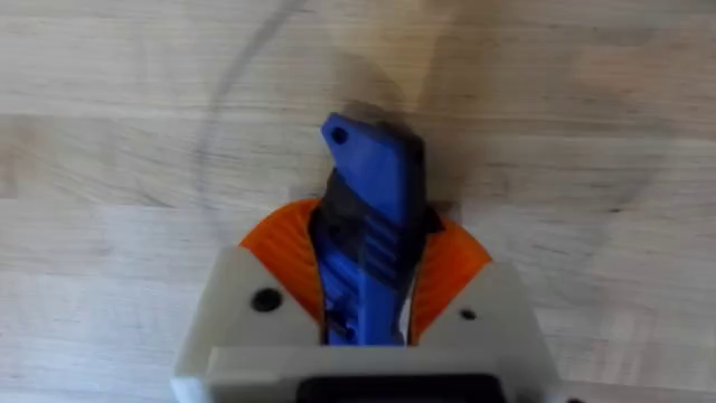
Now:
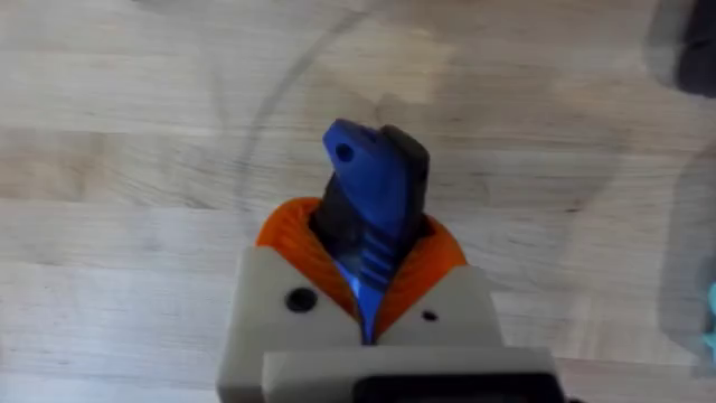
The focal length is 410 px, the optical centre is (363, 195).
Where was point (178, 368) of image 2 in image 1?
[144, 386]
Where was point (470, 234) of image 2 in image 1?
[485, 239]
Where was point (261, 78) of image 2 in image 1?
[218, 44]
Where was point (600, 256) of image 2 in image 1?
[647, 267]
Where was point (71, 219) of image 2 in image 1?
[4, 219]
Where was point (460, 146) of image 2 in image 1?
[474, 129]
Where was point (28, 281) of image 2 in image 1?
out of view
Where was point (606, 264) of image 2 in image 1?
[655, 276]
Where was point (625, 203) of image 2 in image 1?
[686, 201]
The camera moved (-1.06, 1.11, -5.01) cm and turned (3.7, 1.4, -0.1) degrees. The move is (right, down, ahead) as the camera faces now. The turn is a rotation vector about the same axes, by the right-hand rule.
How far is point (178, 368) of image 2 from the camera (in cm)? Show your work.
In image 1: (144, 386)
Lens distortion: small
With the camera's turn undone = (144, 386) rotated by (-3.7, -1.4, 0.1) degrees = (123, 422)
Shift in x = 123 - 178 = -55 px
Pixels from centre = 123 - 363 = -240 px
Depth = (focal length * move right - pixels from centre * move ahead) / shift = (410 * (-1.06) - (-240) * (-5.01)) / (-55) = (-434.6 - 1202.4) / (-55) = -1637 / (-55) = 29.8 cm
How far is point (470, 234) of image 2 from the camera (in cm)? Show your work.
In image 1: (485, 239)
Lens distortion: small
With the camera's turn undone = (485, 239) rotated by (-3.7, -1.4, 0.1) degrees = (475, 266)
Shift in y = 266 - 234 = 32 px
Pixels from centre = 266 - 195 = 71 px
Depth = (focal length * move down - pixels from centre * move ahead) / shift = (410 * 1.11 - 71 * (-5.01)) / 32 = (455.1 - (-355.71)) / 32 = 810.81 / 32 = 25.3 cm
